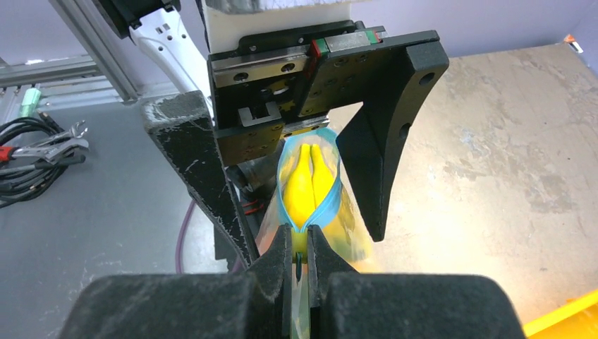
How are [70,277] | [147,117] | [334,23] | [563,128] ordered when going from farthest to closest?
[563,128]
[70,277]
[334,23]
[147,117]

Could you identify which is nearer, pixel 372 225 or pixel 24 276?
pixel 372 225

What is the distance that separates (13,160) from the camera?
555 millimetres

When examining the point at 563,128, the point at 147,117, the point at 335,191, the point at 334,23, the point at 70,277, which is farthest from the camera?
the point at 563,128

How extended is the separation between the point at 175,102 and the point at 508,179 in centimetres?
60.2

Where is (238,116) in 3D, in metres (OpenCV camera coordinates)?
(-0.034, -0.030, 0.160)

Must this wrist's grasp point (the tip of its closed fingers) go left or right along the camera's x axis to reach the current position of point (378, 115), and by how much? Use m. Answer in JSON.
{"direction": "right", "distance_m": 0.040}

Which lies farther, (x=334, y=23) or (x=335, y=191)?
(x=335, y=191)

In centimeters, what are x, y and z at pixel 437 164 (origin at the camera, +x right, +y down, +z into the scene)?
(24.5, -1.7, 56.3)

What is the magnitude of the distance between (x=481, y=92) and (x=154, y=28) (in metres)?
0.625

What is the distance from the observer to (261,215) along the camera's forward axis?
0.507m

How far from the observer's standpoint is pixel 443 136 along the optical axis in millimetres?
593

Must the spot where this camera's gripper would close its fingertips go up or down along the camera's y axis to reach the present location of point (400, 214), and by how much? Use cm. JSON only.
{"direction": "down", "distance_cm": 4.3}

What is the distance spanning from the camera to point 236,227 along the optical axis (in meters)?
0.154

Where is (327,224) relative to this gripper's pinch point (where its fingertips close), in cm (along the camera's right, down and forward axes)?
(1.4, 0.1, 1.4)

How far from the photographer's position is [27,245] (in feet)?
1.636

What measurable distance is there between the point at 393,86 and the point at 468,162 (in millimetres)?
496

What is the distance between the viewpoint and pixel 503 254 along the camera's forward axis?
18.89 inches

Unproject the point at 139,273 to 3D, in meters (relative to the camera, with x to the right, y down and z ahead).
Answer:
(-0.256, 0.156, 0.473)

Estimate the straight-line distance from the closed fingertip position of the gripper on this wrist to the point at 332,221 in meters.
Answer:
0.025

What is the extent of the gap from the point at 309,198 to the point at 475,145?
0.530m

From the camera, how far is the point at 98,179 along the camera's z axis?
0.557 meters

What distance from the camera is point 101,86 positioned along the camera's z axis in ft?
2.205

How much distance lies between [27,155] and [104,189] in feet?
0.491

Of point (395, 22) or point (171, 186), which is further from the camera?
point (395, 22)

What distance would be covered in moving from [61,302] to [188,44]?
423 millimetres

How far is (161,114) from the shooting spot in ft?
0.339
